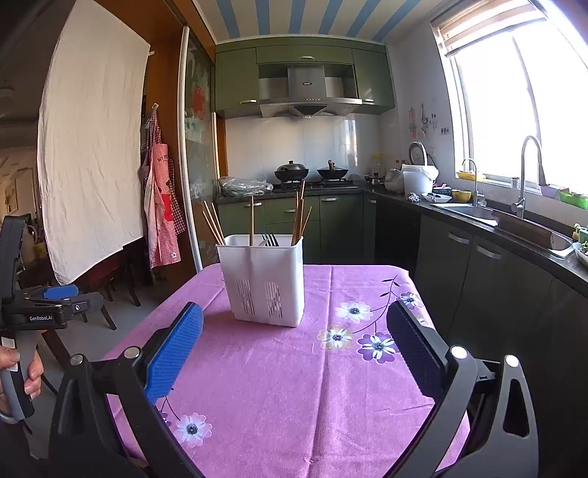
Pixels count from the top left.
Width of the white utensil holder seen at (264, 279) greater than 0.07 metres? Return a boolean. true
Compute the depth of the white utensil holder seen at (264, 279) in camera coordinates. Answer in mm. 366 millimetres, roughly.
